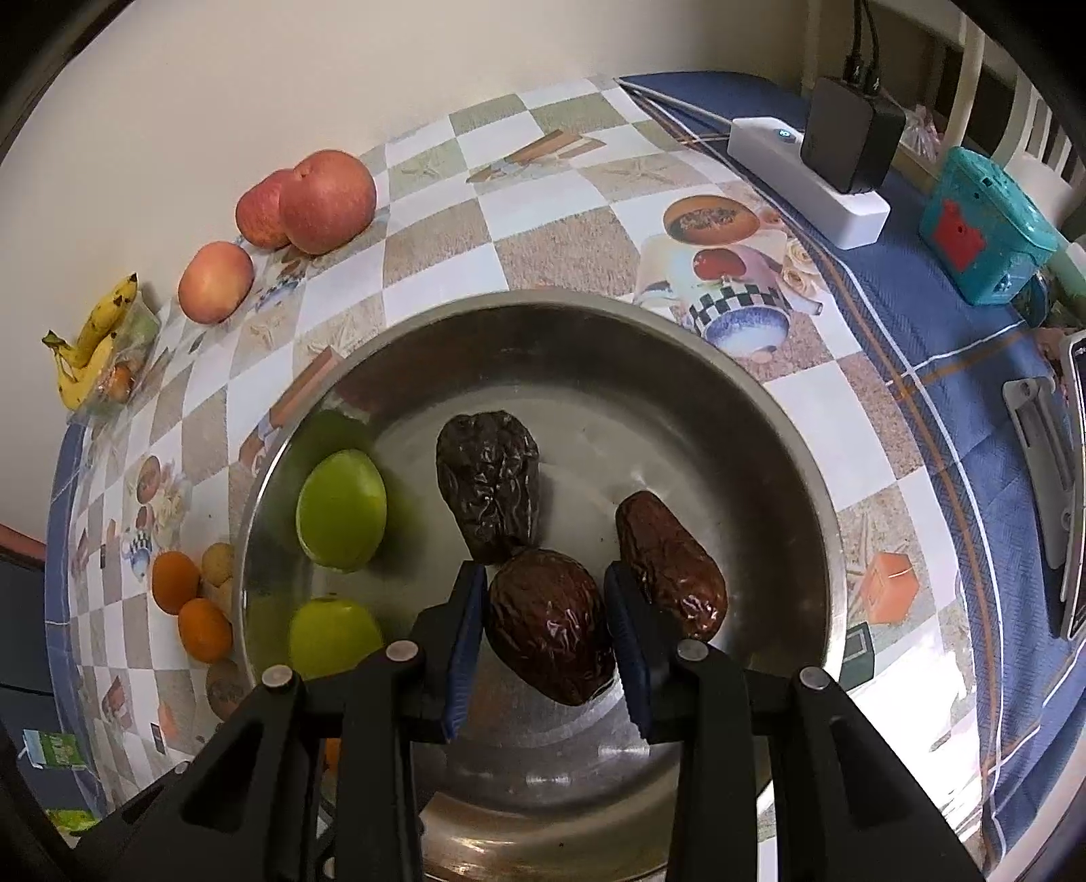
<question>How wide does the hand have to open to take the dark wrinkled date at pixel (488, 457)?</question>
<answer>0.035 m</answer>
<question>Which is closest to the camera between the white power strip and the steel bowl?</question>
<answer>The steel bowl</answer>
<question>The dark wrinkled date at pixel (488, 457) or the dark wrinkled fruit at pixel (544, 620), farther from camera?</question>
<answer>The dark wrinkled date</answer>
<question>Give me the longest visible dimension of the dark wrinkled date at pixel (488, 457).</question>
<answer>0.052 m</answer>
